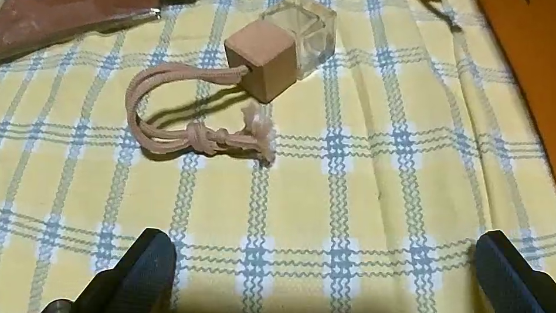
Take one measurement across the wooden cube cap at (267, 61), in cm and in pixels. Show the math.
True size ≈ 3.3 cm
Edges: (245, 26), (284, 89)
Size in the image = sqrt((284 - 245)^2 + (89 - 26)^2) = 74 px
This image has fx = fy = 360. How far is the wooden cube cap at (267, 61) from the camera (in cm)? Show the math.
Distance = focal length * true size / size in the image = 360 * 3.3 / 74 = 16.1 cm
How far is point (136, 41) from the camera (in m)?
0.178
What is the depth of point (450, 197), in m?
0.139
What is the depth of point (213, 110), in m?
0.155
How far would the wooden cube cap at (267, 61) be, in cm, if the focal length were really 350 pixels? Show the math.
Distance = focal length * true size / size in the image = 350 * 3.3 / 74 = 15.6 cm
